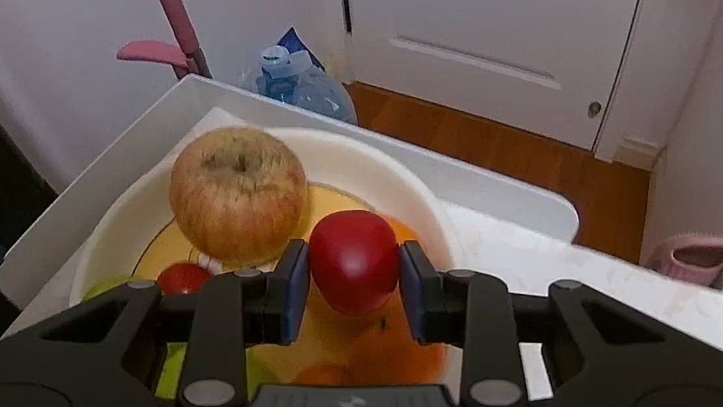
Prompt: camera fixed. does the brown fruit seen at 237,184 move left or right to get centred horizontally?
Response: Right.

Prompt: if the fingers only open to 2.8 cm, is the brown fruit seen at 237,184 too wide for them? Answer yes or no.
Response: Yes.

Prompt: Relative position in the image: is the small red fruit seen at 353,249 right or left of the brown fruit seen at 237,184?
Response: Right.

